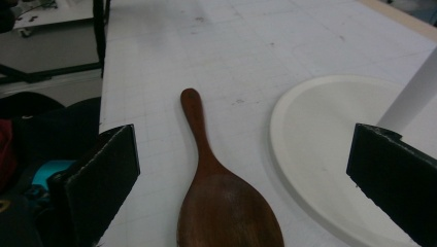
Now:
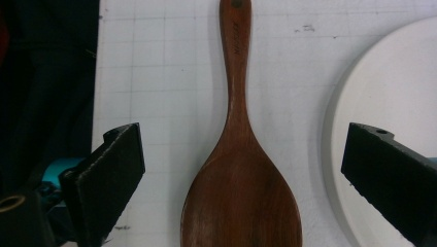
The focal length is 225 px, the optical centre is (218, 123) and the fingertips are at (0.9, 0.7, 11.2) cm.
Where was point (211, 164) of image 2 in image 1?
[193, 188]
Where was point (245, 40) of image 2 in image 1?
[201, 112]
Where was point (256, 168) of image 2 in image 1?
[230, 184]
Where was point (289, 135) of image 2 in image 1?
[247, 162]
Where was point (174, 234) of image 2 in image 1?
out of view
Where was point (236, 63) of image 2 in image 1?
[197, 124]
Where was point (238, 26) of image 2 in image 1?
[194, 106]
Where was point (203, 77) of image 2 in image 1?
[177, 141]
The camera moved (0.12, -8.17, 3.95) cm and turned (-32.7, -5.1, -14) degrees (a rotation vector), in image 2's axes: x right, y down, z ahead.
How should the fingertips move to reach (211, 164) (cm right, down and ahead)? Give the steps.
Match in image 1: (193, 188)
Lens distortion: small
Corrected for the turn = (193, 188) rotated by (32.7, 5.1, 14) degrees = (214, 52)
Disparity in y = 52 − 164 = -112 px
Pixels from centre = 52 − 123 = -71 px
Depth = (focal length × move down − pixels from centre × move ahead) ÷ disparity = (225 × (-8.17) − (-71) × 3.95) ÷ (-112) = (-1838.25 − (-280.45)) ÷ (-112) = -1557.8 ÷ (-112) = 13.9 cm
Right of the camera = (x − centre x) × depth ÷ focal length = (211 − 218) × 13.9 ÷ 225 = -0.4 cm
Down from the camera = (y − centre y) × depth ÷ focal length = (164 − 123) × 13.9 ÷ 225 = 2.5 cm
From the fingertips = (right, down, depth) − fingertips = (-0.4, 2.5, 13.9) − (0.9, 0.7, 11.2) = (-1.3, 1.8, 2.7) cm
Between the fingers? no
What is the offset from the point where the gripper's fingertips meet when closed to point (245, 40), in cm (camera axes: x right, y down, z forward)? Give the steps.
Match in image 1: (201, 112)
Lens distortion: small
Corrected for the turn = (201, 112) rotated by (32.7, 5.1, 14) degrees = (242, -38)
Disparity in y = -38 − 40 = -78 px
Pixels from centre = -38 − 123 = -161 px
Depth = (focal length × move down − pixels from centre × move ahead) ÷ disparity = (225 × (-8.17) − (-161) × 3.95) ÷ (-78) = (-1838.25 − (-635.95)) ÷ (-78) = -1202.3 ÷ (-78) = 15.4 cm
Right of the camera = (x − centre x) × depth ÷ focal length = (245 − 218) × 15.4 ÷ 225 = 1.8 cm
Down from the camera = (y − centre y) × depth ÷ focal length = (40 − 123) × 15.4 ÷ 225 = -5.7 cm
From the fingertips = (right, down, depth) − fingertips = (1.8, -5.7, 15.4) − (0.9, 0.7, 11.2) = (0.9, -6.4, 4.2) cm
Between the fingers? no
